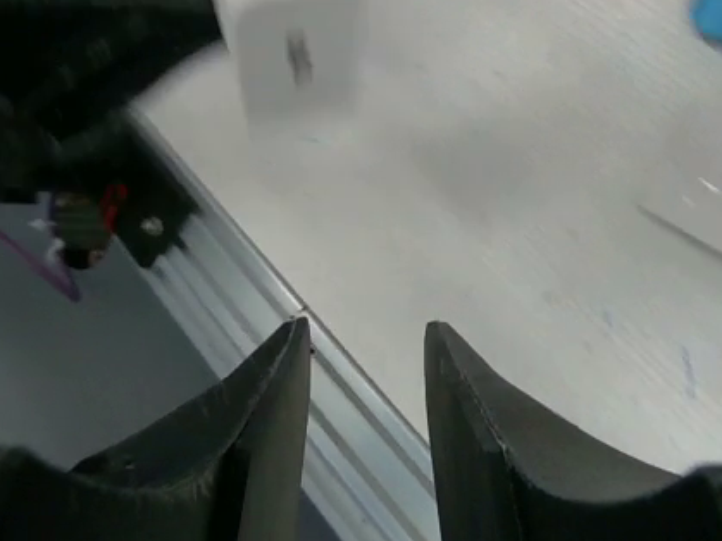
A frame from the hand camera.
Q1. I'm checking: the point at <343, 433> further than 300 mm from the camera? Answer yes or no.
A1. Yes

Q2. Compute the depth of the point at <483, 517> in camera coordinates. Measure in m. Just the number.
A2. 0.063

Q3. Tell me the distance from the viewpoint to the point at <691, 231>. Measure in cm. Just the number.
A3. 29.1

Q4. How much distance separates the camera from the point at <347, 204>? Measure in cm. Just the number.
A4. 42.3

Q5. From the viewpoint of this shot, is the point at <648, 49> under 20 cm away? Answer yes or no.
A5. No

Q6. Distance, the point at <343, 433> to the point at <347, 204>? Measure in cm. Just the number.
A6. 14.3

